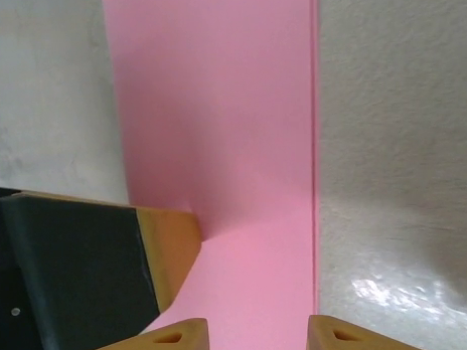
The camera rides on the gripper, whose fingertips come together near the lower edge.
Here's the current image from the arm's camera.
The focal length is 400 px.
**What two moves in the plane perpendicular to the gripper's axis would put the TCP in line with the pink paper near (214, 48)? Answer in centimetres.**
1.6 to the left, then 5.5 up

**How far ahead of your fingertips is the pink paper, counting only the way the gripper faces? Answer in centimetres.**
7.5

